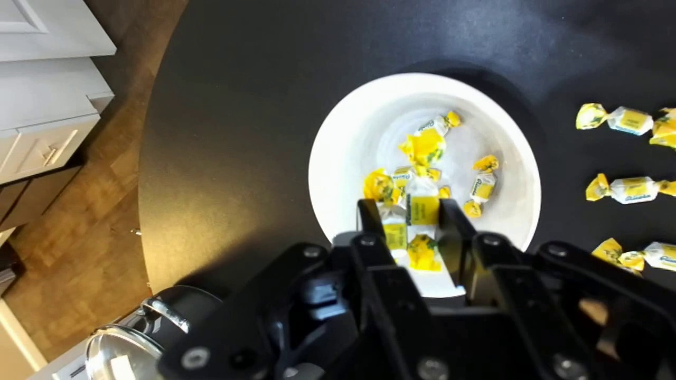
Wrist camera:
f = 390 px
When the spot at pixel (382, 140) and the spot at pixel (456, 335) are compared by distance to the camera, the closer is the spot at pixel (456, 335).
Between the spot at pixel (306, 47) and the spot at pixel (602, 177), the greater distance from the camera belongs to the spot at pixel (306, 47).
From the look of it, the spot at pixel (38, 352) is 297.2cm from the camera.
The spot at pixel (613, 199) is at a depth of 27.9cm.
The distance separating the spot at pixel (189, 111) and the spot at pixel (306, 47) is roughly 17.3cm.
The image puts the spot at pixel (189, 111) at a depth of 44.0cm.
